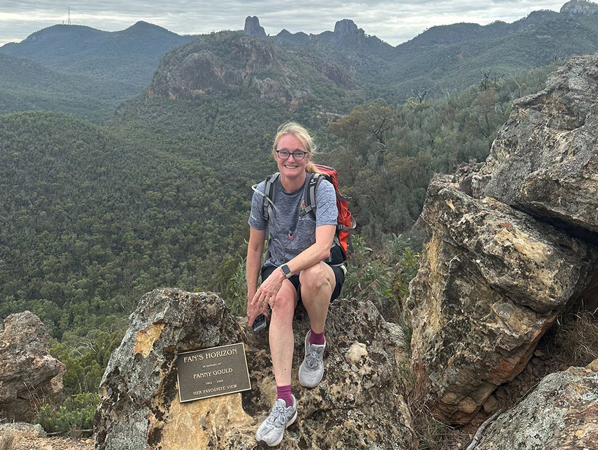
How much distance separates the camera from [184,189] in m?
40.3

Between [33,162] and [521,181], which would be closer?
[521,181]

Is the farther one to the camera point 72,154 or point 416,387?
point 72,154

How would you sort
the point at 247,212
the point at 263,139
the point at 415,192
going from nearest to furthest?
the point at 415,192 < the point at 247,212 < the point at 263,139

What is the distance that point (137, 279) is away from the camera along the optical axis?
26172 millimetres

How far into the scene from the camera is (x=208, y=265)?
26.2 m

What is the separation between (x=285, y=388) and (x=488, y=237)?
2.05 metres

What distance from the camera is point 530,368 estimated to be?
3.53 metres

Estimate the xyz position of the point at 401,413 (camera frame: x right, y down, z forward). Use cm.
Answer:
(81, 149, 326)

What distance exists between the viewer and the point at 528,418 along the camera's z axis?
104 inches

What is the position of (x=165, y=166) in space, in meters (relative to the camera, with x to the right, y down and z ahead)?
(-14.54, -6.34, 45.12)

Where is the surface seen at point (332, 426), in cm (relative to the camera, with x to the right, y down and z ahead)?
(25, 147, 301)

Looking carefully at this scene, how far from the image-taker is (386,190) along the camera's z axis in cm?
2083

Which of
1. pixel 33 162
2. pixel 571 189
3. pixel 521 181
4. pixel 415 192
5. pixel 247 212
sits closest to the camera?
pixel 571 189

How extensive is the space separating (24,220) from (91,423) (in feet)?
103

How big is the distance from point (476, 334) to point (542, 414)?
0.97 m

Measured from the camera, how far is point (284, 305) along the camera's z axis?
9.51 feet

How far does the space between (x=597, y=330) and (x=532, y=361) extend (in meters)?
0.57

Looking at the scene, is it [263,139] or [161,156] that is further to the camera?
[263,139]

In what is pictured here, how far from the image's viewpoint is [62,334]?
20703 mm

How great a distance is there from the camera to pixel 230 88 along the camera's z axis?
7425 cm

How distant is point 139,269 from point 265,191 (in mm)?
27003

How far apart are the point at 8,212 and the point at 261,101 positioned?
151ft
